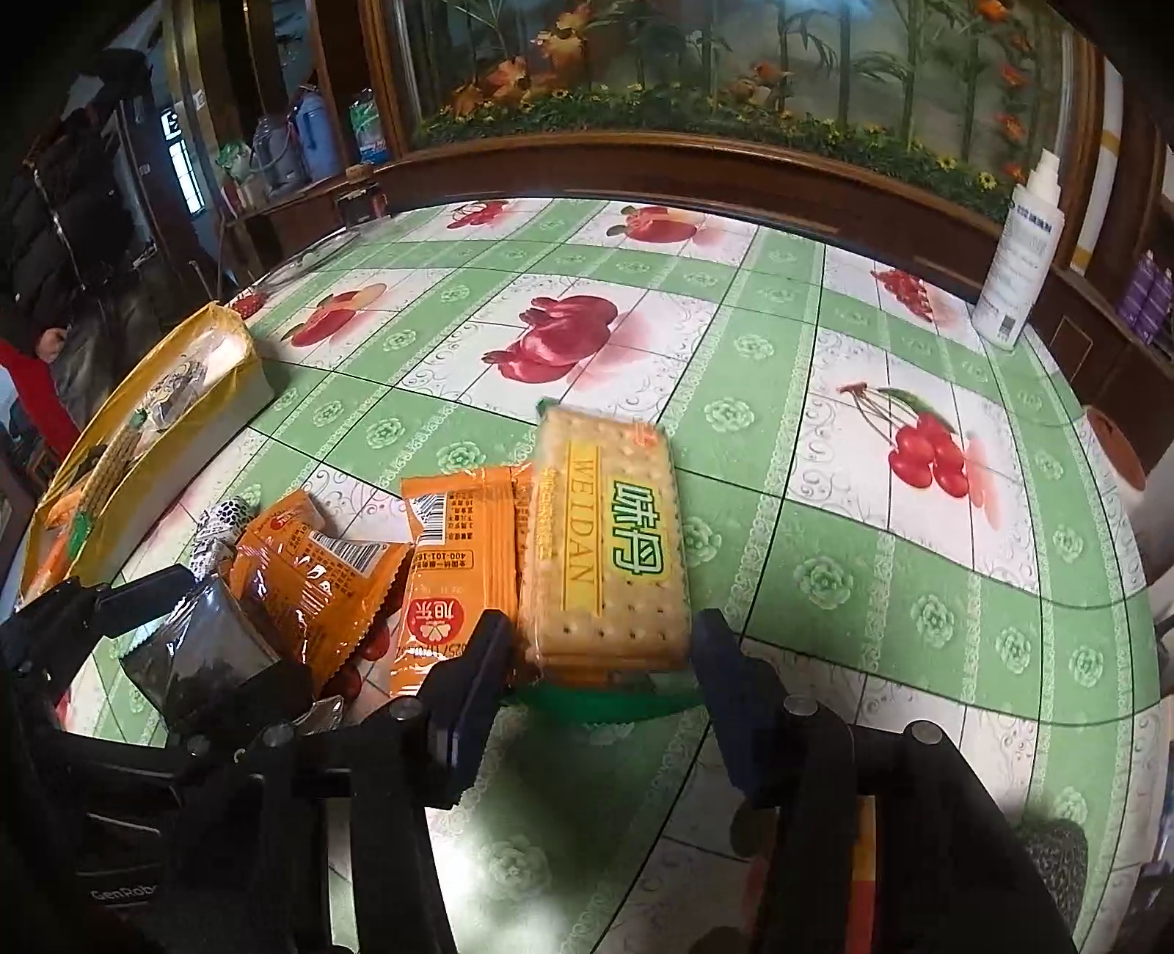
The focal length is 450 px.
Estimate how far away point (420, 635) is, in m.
0.127
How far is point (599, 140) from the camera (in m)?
0.803
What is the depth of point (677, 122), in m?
0.751
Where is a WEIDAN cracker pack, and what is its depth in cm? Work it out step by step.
Pixel: (610, 544)
Edge pixels: (527, 544), (682, 544)
Size in pixels = 682 - 527 = 155 px
Real size ≈ 4.8 cm
Depth = focal length × real size / size in pixels = 450 × 4.8 / 155 = 13.9 cm
